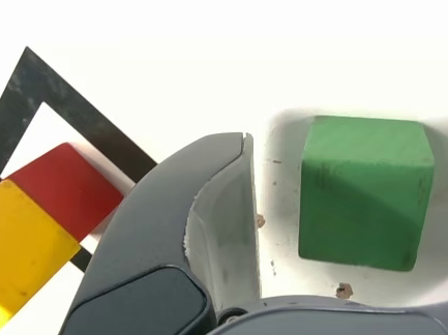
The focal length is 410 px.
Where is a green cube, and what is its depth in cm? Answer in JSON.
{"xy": [367, 169], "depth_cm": 12.2}
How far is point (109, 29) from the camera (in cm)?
16.5
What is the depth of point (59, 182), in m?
0.181
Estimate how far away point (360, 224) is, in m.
0.131
